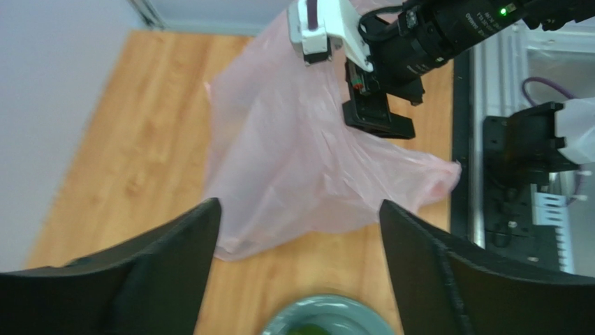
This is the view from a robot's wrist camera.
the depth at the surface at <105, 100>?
I'd estimate 24.5 in.
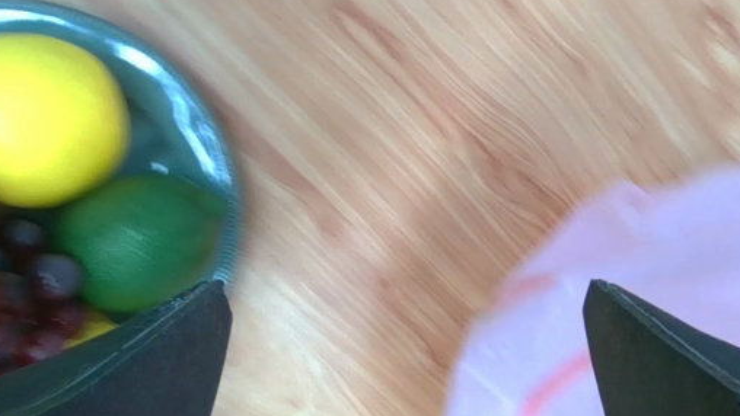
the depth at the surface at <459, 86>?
I'd estimate 15.4 in.
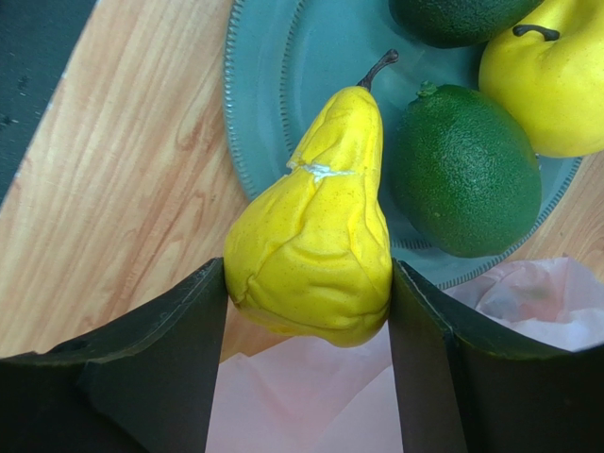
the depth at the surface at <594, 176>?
I'd estimate 11.1 in.
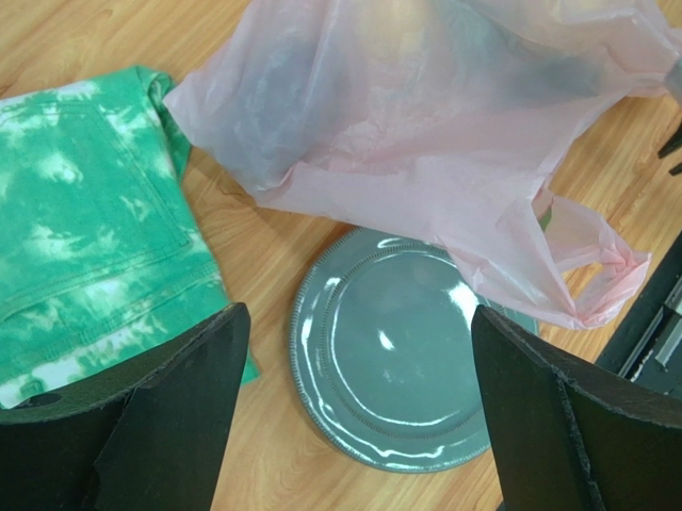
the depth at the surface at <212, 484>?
I'd estimate 4.6 in.
